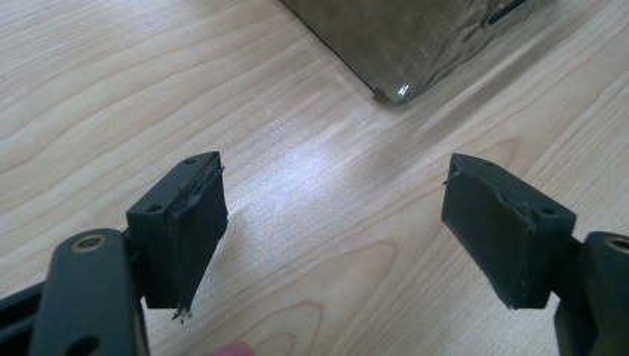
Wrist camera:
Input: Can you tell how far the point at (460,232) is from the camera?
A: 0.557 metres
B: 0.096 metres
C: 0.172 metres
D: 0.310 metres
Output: B
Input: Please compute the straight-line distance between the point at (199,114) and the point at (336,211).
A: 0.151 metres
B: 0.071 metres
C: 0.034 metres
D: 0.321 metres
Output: B
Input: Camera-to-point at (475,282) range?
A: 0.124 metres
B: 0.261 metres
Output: A
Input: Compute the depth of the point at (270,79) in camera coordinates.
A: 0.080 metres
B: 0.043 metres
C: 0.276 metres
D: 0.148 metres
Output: D
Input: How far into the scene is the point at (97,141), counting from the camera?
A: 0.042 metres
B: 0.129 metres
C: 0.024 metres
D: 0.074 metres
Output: B
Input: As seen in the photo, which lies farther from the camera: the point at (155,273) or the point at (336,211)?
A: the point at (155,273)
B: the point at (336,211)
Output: B
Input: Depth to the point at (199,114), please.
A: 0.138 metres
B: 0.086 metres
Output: A
